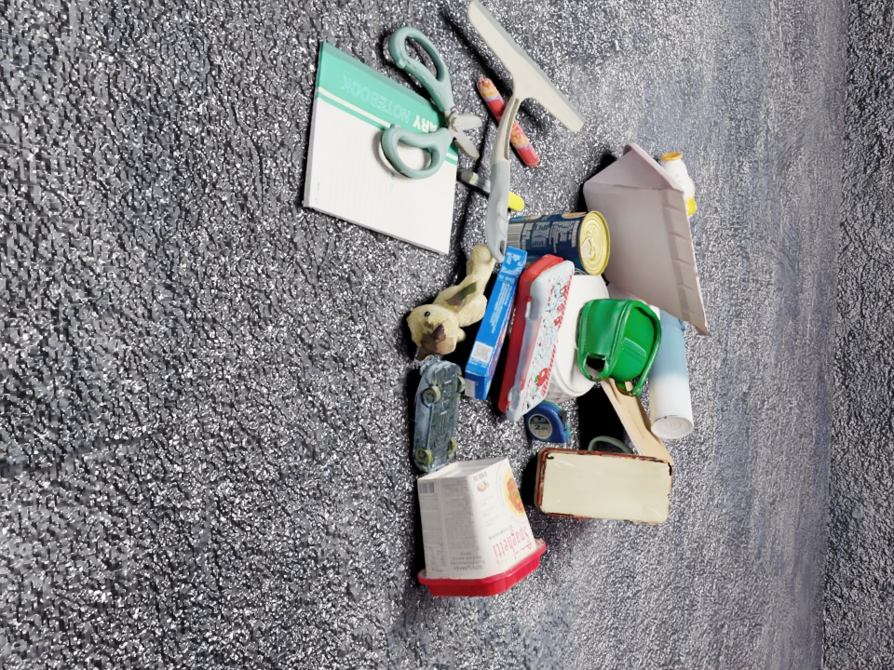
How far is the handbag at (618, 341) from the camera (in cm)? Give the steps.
Opposite edges: (632, 299), (632, 395)
Actual size ≈ 12.8 cm
Size in the image = 395 − 299 = 96 px
Focal length ≈ 850 px
Depth = focal length × actual size ÷ size in the image = 850 × 12.8 ÷ 96 = 113.3 cm
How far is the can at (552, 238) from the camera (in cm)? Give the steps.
Opposite edges: (507, 243), (609, 243)
Actual size ≈ 12.2 cm
Size in the image = 609 − 507 = 102 px
Depth = focal length × actual size ÷ size in the image = 850 × 12.2 ÷ 102 = 101.7 cm
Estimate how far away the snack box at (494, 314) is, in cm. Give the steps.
Opposite edges: (516, 247), (471, 397)
Actual size ≈ 17.6 cm
Size in the image = √((516 − 471)² + (397 − 247)²) = 157 px
Depth = focal length × actual size ÷ size in the image = 850 × 17.6 ÷ 157 = 95.3 cm
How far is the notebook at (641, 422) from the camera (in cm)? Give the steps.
Opposite edges: (602, 381), (671, 467)
Actual size ≈ 16.2 cm
Size in the image = √((671 − 602)² + (467 − 381)²) = 110 px
Depth = focal length × actual size ÷ size in the image = 850 × 16.2 ÷ 110 = 125.2 cm
